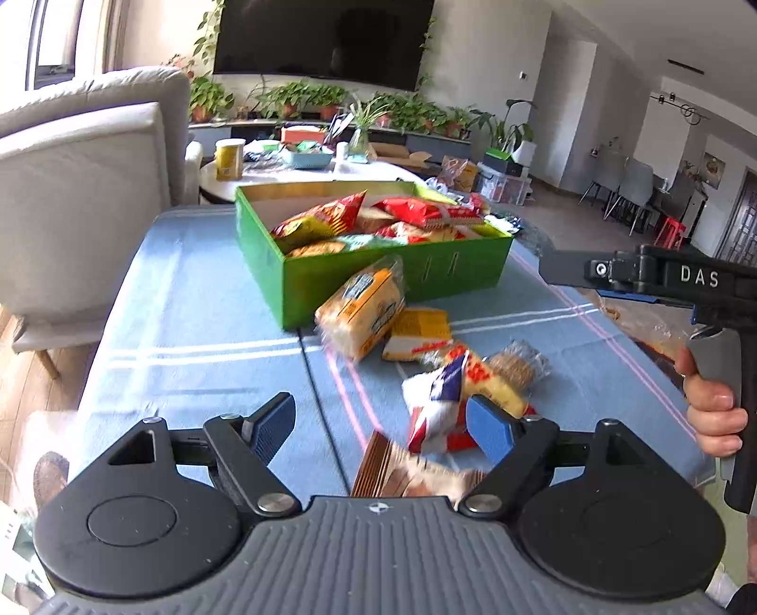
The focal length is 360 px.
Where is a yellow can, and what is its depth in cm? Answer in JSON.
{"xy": [230, 154], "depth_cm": 87.3}
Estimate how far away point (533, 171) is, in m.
4.08
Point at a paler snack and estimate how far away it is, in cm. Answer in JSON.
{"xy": [358, 314], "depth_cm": 26.1}
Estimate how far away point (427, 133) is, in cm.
259.3
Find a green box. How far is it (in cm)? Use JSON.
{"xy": [295, 287], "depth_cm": 27.6}
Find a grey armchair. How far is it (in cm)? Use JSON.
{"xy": [95, 156], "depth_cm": 36.2}
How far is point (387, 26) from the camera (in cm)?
204.7
